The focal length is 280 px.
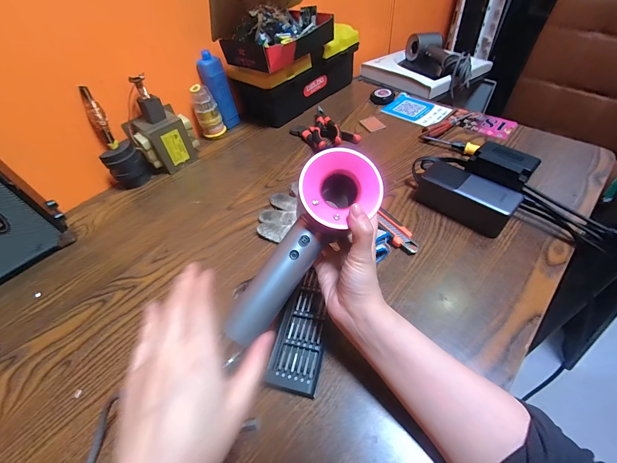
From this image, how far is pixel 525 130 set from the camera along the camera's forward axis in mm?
555

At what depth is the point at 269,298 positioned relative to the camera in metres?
0.258

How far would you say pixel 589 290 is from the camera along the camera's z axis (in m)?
0.376

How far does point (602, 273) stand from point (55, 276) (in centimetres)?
77.3

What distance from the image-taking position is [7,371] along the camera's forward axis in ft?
1.160

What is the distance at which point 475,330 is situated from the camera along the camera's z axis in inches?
12.91

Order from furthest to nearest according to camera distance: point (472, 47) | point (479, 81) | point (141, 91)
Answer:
point (472, 47)
point (479, 81)
point (141, 91)

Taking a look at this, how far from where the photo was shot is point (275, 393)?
0.306 metres

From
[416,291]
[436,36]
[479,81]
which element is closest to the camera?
[416,291]

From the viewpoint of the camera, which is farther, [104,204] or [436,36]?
[436,36]

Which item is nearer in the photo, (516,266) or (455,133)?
(516,266)

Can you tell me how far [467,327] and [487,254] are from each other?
11.6 cm

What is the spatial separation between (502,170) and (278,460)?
1.470ft

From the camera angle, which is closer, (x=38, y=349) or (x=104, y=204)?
(x=38, y=349)

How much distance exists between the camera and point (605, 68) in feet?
2.832

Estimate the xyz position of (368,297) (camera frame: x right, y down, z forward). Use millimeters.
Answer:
(54, 59, 254)

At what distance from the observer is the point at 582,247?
372 millimetres

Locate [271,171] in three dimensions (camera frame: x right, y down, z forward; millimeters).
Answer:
(-73, -117, 550)

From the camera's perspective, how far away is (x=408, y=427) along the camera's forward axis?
27.3 centimetres

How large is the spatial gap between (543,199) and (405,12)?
1281mm

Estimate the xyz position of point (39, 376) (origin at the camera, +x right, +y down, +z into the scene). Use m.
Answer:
(-0.331, 0.179, 0.346)

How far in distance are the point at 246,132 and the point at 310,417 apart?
567mm

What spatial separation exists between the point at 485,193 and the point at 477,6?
4.416 ft
